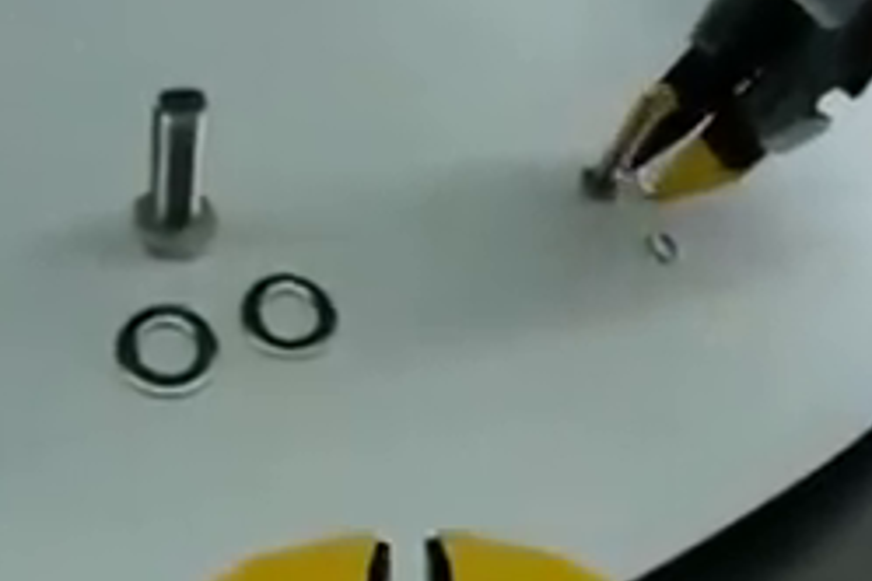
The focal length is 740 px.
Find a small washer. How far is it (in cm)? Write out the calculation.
Pixel: (299, 285)
Edges: (243, 315), (337, 315)
Apparent size = 337 − 243 = 94 px
Actual size ≈ 3.6 cm
Depth = focal length × actual size ÷ apparent size = 740 × 3.6 ÷ 94 = 28.3 cm
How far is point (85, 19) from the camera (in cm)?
36.1
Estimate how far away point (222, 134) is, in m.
0.33
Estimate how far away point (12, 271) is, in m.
0.26
